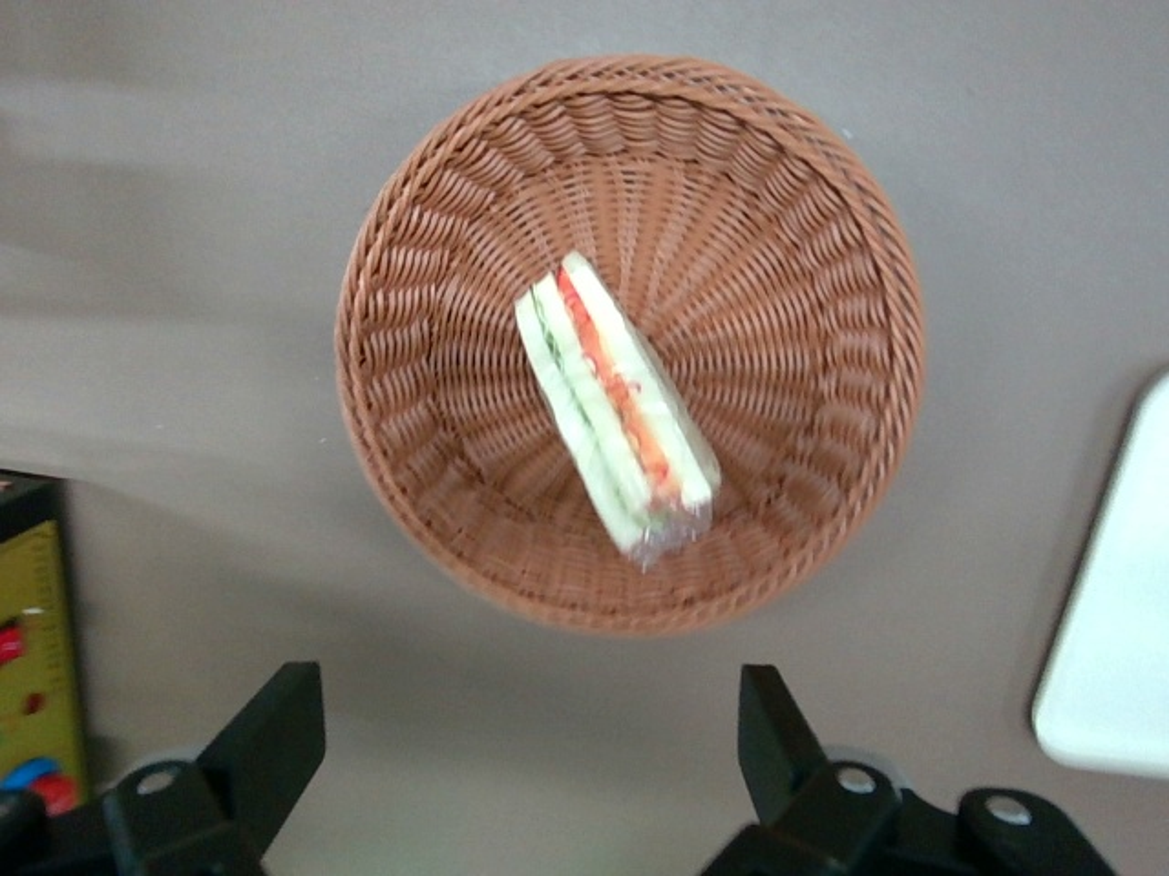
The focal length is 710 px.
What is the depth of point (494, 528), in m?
0.414
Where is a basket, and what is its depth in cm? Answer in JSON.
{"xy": [441, 495], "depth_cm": 40.4}
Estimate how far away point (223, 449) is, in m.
0.440
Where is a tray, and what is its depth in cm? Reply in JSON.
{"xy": [1115, 639], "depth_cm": 43.8}
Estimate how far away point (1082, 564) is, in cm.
42.5
